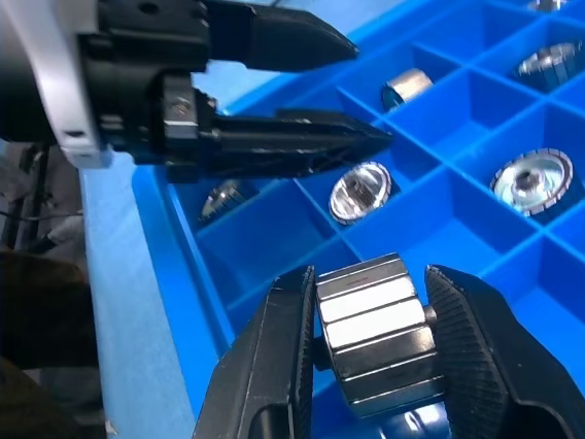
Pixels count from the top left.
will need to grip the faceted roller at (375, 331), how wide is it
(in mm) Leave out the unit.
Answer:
24
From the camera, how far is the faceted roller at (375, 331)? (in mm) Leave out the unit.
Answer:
88
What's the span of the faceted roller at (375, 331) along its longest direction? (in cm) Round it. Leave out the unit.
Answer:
3
